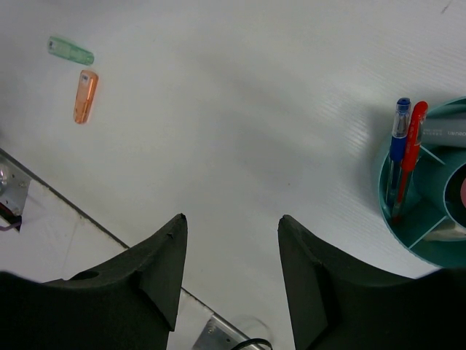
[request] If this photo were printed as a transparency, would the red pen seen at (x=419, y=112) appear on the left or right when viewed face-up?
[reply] right
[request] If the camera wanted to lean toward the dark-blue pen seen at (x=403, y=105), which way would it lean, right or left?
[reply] right
